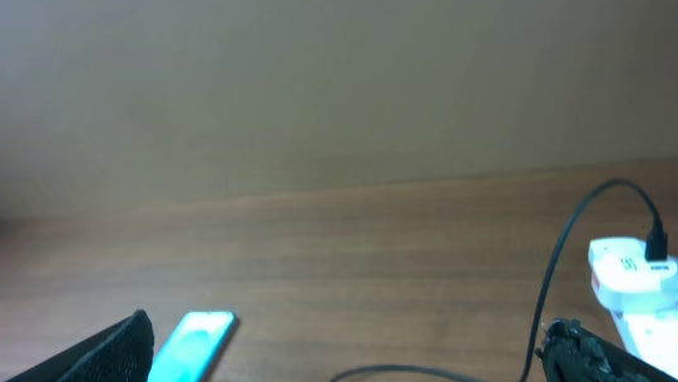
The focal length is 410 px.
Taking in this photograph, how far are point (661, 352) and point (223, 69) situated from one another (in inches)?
24.83

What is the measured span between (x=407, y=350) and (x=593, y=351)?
0.332 metres

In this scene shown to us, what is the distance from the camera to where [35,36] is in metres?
0.683

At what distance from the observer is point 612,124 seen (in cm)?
56.3

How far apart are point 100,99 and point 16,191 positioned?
36.2 cm

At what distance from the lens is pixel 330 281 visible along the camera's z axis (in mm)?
499

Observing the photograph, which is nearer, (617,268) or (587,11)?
(617,268)

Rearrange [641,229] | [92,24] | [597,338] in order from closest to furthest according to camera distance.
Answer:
[597,338] < [641,229] < [92,24]

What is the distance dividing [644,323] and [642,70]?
367 mm

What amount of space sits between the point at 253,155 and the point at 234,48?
18.3 centimetres

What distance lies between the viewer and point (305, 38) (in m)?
0.591

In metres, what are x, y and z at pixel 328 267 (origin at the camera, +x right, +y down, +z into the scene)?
(-0.012, 0.098, 0.523)

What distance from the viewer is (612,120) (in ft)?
1.837

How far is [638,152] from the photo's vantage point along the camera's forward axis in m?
0.574

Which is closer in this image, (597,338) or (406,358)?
(597,338)

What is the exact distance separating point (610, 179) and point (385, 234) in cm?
31.9

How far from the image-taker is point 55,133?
2.573ft

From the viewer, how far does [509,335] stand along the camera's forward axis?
0.373 metres

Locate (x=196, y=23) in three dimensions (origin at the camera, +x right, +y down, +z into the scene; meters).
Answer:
(-0.215, -0.253, 0.613)

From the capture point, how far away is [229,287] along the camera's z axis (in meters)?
0.532

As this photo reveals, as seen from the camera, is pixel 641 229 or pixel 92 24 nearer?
pixel 641 229

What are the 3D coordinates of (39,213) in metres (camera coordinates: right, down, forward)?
(-0.663, 0.050, 0.910)

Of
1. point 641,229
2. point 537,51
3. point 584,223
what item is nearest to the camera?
point 641,229
